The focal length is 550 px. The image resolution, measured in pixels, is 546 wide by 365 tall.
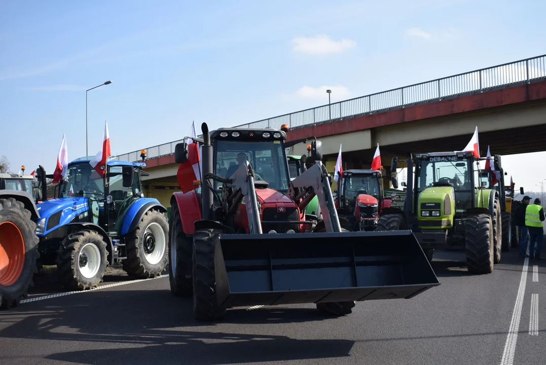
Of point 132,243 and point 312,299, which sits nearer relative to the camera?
point 312,299

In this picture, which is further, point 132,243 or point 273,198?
point 132,243

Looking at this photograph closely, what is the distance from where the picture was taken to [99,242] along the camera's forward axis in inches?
388

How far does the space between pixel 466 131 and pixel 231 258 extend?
19.6m

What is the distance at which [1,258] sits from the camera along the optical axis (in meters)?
7.93

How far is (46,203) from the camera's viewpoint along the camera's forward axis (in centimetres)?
1023

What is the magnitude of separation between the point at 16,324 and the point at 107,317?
1087mm

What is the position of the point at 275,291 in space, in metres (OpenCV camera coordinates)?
(0.02, 1.06, 5.36)

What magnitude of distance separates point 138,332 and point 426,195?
8.06 meters

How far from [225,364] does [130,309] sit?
314cm

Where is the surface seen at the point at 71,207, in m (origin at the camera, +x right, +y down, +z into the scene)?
(-3.75, 0.46, 10.30)

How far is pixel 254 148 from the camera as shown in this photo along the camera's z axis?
847 cm

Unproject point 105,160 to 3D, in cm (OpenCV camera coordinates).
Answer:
(-339, -44, 1118)

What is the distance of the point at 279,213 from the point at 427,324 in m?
2.29

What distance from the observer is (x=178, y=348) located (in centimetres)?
563

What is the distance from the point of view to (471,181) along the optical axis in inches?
518

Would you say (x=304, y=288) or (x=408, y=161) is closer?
(x=304, y=288)

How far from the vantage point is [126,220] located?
36.6 feet

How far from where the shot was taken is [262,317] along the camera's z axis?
23.6 feet

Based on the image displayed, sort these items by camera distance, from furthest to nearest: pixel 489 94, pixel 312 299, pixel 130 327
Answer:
pixel 489 94 → pixel 130 327 → pixel 312 299

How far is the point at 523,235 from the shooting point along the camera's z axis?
608 inches

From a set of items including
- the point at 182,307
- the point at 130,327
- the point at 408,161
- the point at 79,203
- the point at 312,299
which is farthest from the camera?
the point at 408,161

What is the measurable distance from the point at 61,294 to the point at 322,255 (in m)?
5.24
